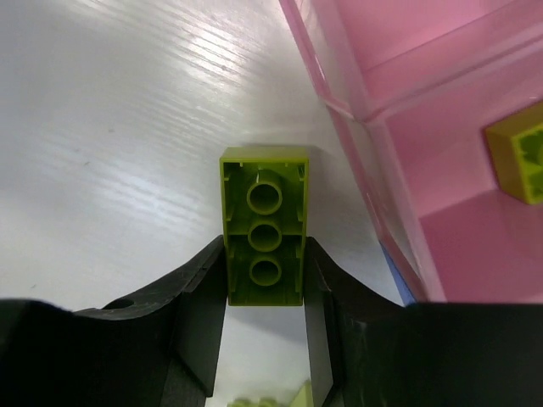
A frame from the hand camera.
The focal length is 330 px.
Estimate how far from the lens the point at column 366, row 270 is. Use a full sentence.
From the viewpoint of this photo, the point at column 366, row 270 is 6.8 in away.

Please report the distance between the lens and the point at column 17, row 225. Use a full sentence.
Seen from the camera, the point at column 17, row 225 lies at a depth of 6.4 in.

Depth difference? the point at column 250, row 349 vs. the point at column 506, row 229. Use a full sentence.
From the viewpoint, the point at column 250, row 349 is farther than the point at column 506, row 229 by approximately 2.5 in.

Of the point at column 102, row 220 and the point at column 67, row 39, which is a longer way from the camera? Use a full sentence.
Between the point at column 102, row 220 and the point at column 67, row 39, the one lying at greater depth is the point at column 102, row 220.

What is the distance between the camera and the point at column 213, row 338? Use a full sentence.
As far as I can tell, the point at column 213, row 338 is 4.3 in from the camera.

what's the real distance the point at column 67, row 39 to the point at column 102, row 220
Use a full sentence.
The point at column 67, row 39 and the point at column 102, row 220 sit about 3.2 in from each other.

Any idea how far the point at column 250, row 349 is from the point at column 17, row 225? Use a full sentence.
Between the point at column 250, row 349 and the point at column 17, row 225, the distance is 5.4 in.

